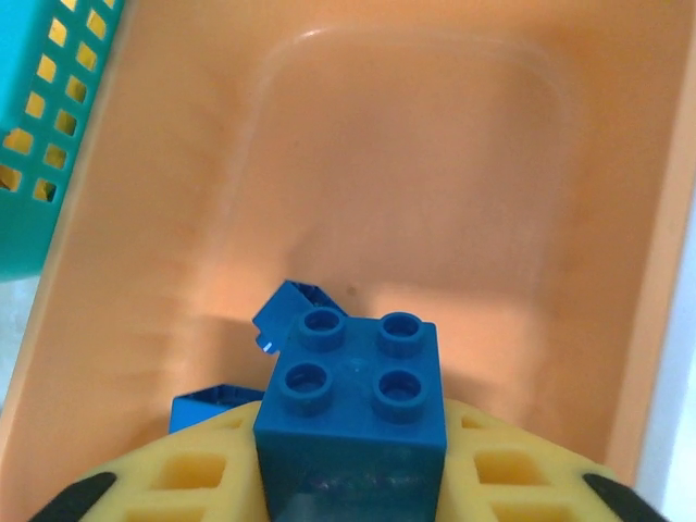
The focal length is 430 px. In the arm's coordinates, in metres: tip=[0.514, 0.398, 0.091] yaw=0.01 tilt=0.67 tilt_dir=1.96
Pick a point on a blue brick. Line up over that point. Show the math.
Blue brick: at (349, 426)
Where the gripper would land: (351, 427)
Offset right in the picture ~ 0.007 m
Offset up in the picture ~ 0.006 m
Picture right, in the arm's axes = (cos(yaw), sin(yaw)) = (cos(0.01), sin(0.01)) = (1.000, 0.010)
Picture up, in the arm's axes = (-sin(yaw), cos(yaw)) = (-0.010, 1.000)
Move = offset right * picture right + offset up * picture up = 0.007 * (1.000, 0.010) + 0.006 * (-0.010, 1.000) = (0.007, 0.006) m
Target = tip + move = (0.514, 0.398) + (0.007, 0.006) = (0.521, 0.404) m
Distance to move = sqrt(0.007**2 + 0.006**2) = 0.009 m
Lined up before the move (within 0.02 m)? 0.009 < 0.02, so yes
